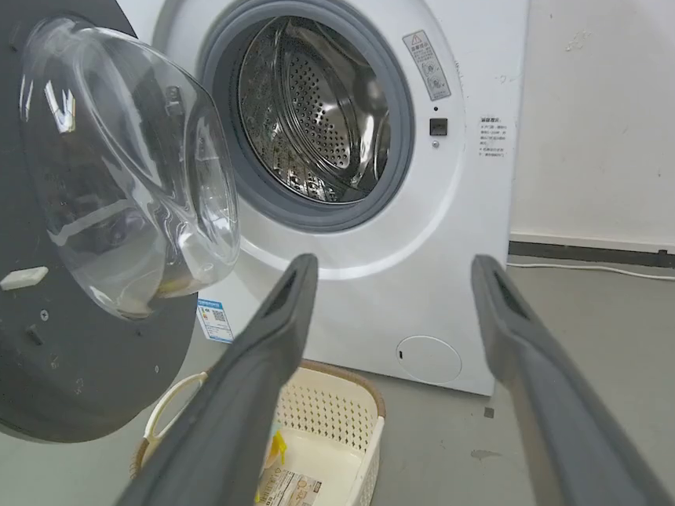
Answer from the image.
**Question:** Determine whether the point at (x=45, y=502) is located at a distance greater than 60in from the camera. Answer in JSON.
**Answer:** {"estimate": false}

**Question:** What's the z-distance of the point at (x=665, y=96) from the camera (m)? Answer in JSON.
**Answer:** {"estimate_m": 0.731}

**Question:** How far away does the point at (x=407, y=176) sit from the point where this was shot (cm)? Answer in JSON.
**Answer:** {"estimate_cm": 51.7}

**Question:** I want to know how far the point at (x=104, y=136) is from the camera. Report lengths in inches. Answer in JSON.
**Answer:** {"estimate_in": 13.0}

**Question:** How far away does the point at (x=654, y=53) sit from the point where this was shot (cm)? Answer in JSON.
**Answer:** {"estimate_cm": 70.4}

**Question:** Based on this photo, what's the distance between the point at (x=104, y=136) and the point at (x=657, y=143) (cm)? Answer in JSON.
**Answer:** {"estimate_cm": 102.8}

